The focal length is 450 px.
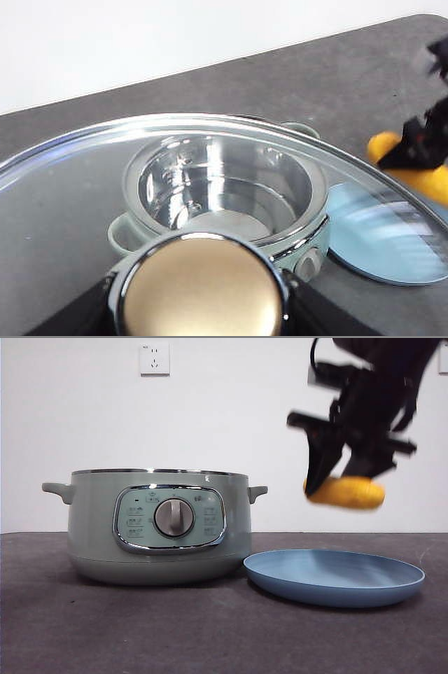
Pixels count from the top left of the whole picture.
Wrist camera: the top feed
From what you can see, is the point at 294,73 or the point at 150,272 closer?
the point at 150,272

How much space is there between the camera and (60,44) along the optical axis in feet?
2.829

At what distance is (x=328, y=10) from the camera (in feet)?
3.602

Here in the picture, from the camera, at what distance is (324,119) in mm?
846

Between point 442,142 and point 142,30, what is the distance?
0.641 m

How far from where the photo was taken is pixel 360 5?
1.127 meters

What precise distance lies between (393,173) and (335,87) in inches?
16.75

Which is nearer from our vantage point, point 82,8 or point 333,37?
point 82,8

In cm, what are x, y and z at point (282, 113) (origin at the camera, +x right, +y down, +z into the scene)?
(10.8, -10.3, 86.7)

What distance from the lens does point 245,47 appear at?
105.9 cm

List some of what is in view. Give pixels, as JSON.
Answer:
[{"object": "round glass lid", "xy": [23, 243]}]

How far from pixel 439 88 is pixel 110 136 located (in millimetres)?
856

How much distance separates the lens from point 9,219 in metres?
0.561

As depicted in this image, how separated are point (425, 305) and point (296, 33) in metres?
0.731

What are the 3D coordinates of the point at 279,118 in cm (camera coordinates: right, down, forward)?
(10.1, -9.0, 85.2)

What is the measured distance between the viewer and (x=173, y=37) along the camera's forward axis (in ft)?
3.160

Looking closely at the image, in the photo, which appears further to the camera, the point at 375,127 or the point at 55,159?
the point at 375,127

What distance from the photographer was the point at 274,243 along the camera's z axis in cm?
41.7
